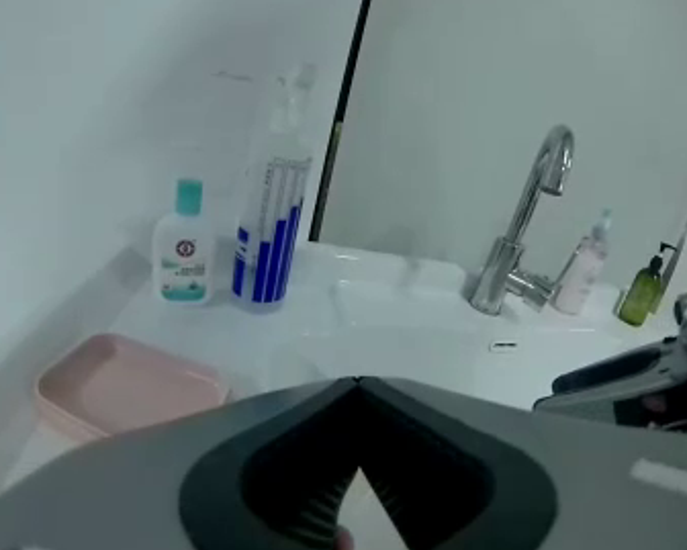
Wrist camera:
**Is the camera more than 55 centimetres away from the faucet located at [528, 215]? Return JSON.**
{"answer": false}

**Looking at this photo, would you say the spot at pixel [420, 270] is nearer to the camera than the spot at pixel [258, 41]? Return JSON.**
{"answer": false}

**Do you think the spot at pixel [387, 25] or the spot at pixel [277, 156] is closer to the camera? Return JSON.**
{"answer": "spot at pixel [277, 156]"}

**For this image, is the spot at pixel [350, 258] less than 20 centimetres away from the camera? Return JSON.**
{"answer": false}

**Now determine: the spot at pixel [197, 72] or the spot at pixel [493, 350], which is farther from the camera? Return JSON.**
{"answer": "spot at pixel [493, 350]"}

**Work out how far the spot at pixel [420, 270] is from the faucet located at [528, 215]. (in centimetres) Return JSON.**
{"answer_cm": 16.8}

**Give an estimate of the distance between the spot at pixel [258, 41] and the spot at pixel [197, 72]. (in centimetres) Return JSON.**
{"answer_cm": 8.2}

